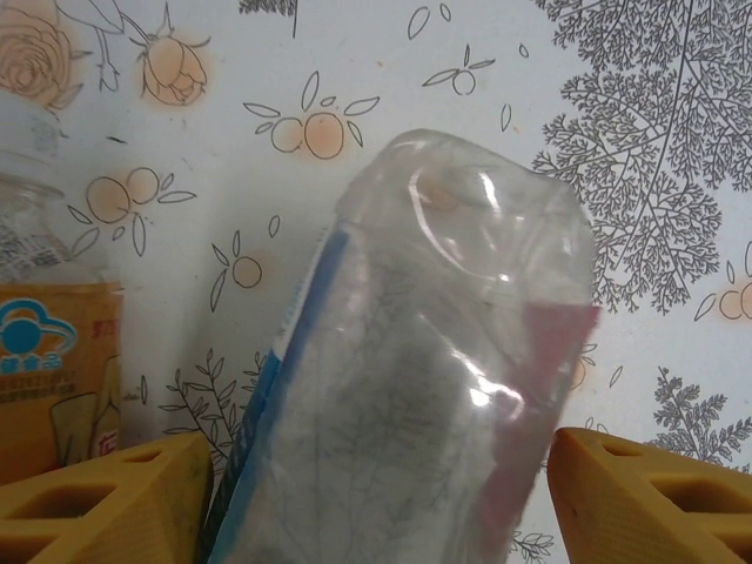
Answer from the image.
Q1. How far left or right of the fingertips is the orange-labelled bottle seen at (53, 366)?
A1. 0.060 m left.

